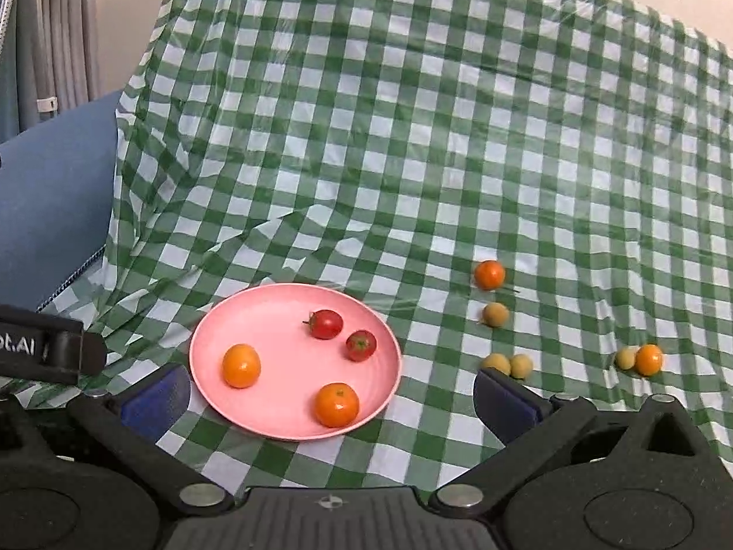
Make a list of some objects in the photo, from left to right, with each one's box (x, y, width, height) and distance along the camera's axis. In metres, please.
1. pink plate: [189, 284, 212, 157], 0.455 m
2. orange fruit: [222, 343, 39, 46], 0.370 m
3. red tomato: [304, 310, 39, 30], 0.437 m
4. orange fruit: [314, 383, 45, 45], 0.346 m
5. red tomato: [346, 330, 31, 32], 0.409 m
6. orange fruit: [474, 260, 31, 30], 0.522 m
7. small brown ball: [481, 353, 30, 22], 0.411 m
8. small brown ball: [482, 302, 28, 26], 0.477 m
9. small brown ball: [510, 355, 23, 25], 0.410 m
10. small brown ball: [615, 347, 21, 25], 0.431 m
11. orange fruit: [635, 344, 29, 33], 0.412 m

